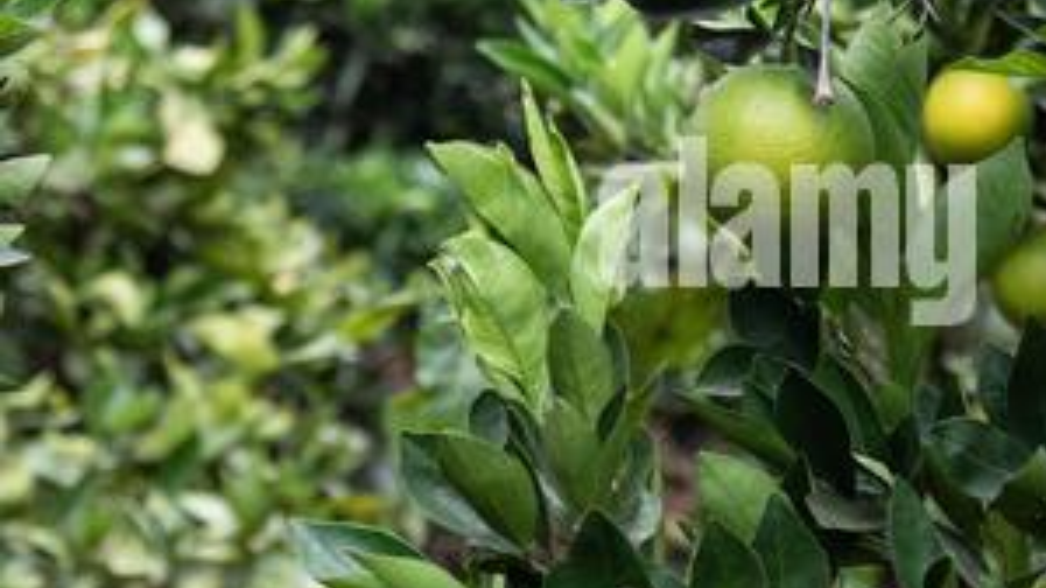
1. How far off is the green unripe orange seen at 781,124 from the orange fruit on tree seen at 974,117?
0.20 metres
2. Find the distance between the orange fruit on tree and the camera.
1.49 metres
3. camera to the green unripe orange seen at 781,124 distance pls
1.30 metres
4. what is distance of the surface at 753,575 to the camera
1.24 metres
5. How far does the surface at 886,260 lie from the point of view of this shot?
1.32 metres
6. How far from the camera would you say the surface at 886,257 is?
1.32 metres
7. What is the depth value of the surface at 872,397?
1.33 metres
